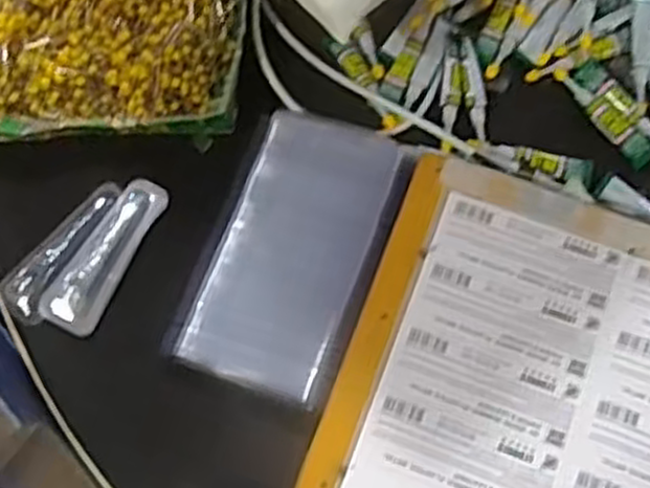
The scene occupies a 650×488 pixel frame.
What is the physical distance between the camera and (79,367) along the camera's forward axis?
512 mm

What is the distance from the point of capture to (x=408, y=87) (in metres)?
0.545

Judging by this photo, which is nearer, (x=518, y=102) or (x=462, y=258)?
(x=462, y=258)

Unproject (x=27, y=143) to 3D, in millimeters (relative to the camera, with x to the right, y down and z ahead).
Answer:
(-198, -67, 536)

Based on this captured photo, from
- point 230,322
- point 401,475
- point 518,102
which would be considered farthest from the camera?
point 518,102

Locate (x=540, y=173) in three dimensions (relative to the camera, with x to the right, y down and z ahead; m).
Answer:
(0.137, -0.045, 0.512)

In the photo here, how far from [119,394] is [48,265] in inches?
3.69

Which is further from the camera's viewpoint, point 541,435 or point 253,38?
point 253,38

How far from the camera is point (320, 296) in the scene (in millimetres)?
492

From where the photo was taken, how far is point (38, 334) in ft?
1.699

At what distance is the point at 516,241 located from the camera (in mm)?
481

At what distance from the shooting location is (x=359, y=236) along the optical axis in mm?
499

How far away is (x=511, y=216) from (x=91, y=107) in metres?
0.278

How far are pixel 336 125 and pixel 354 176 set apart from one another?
3.8cm

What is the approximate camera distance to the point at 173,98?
535 millimetres

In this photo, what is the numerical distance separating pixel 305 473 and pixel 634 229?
24.1 cm

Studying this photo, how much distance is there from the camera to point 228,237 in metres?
0.503

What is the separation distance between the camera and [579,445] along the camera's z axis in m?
0.446

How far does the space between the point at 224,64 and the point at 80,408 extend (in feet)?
0.806

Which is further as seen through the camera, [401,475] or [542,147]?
[542,147]

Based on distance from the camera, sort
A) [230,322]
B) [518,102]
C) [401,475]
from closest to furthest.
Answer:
[401,475]
[230,322]
[518,102]

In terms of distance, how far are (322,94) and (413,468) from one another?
0.252 m

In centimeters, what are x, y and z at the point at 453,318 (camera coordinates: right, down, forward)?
(7.4, 4.3, 46.6)
